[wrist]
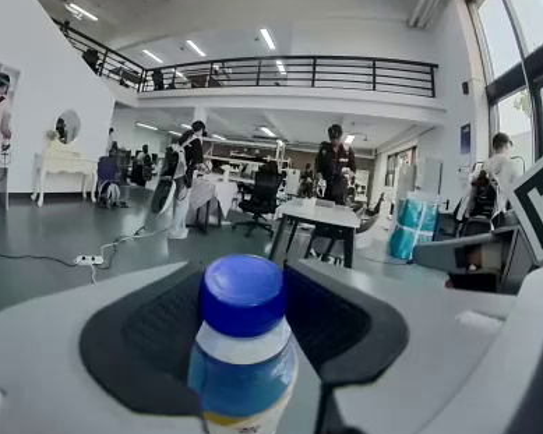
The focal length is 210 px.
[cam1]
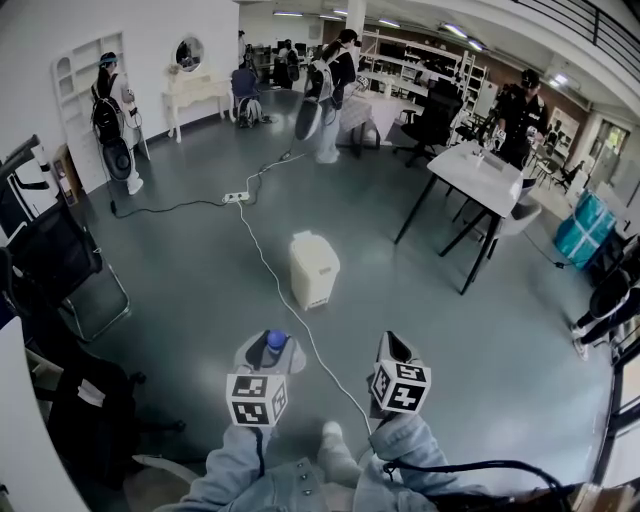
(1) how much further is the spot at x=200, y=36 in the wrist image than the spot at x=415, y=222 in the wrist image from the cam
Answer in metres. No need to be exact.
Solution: around 2.4 m
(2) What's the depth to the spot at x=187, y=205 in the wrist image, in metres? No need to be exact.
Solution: around 2.6 m
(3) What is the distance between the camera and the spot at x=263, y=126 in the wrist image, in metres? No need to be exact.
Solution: around 6.1 m
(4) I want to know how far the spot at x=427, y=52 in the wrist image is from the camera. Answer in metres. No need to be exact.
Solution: around 3.2 m
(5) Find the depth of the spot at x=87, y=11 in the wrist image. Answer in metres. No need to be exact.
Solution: around 3.2 m
